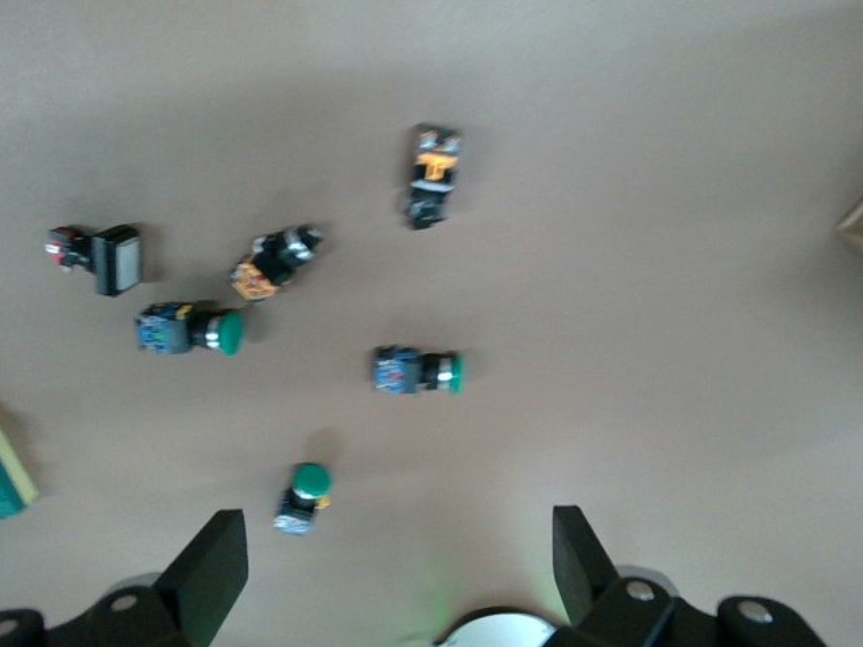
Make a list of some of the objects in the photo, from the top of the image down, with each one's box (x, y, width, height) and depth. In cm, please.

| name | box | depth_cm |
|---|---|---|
| small toy figure | [406, 124, 55, 106] | 37.2 |
| small toy figure | [44, 225, 98, 72] | 39.2 |
| small toy figure | [231, 225, 93, 77] | 40.8 |
| small toy figure | [135, 302, 108, 54] | 42.8 |
| small toy figure | [372, 345, 92, 50] | 46.2 |
| small toy figure | [274, 462, 58, 73] | 51.7 |

